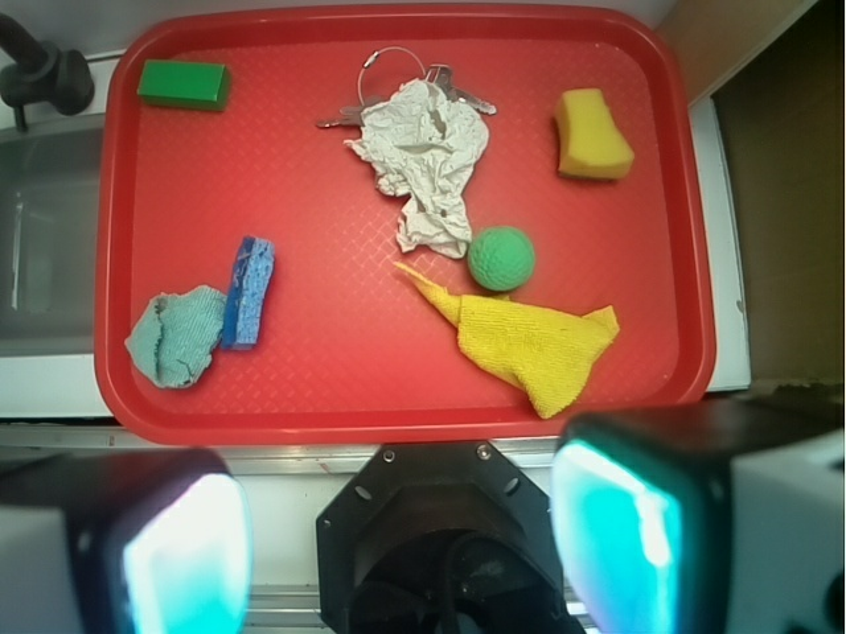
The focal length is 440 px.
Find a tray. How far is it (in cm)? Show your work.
Pixel: (353, 362)
Edge pixels: (100, 231), (701, 216)
Size in pixels = √((701 − 100)² + (231 − 216)²) = 601 px
Physical size ≈ 39.4 cm
Depth = focal length × physical size ÷ size in pixels = 440 × 39.4 ÷ 601 = 28.8 cm
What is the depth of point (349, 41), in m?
0.295
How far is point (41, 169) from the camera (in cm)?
29.0
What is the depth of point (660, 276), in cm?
29.3
